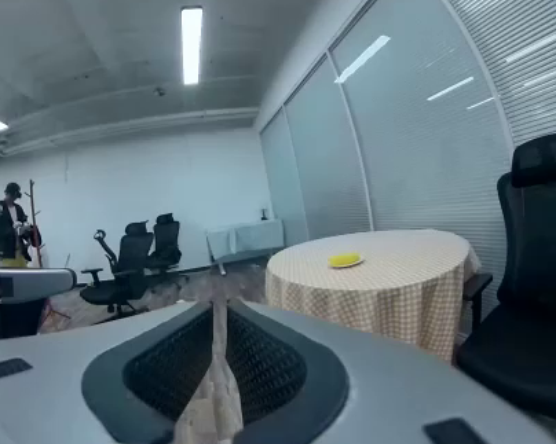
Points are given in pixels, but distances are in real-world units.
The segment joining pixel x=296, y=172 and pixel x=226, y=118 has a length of one hundred sixty-eight centimetres.
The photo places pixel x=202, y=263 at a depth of three hundred thirty-eight centimetres.
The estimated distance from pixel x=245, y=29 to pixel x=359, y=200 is two hundred seventy-seven centimetres.
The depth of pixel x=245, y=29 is two hundred twenty-three centimetres.
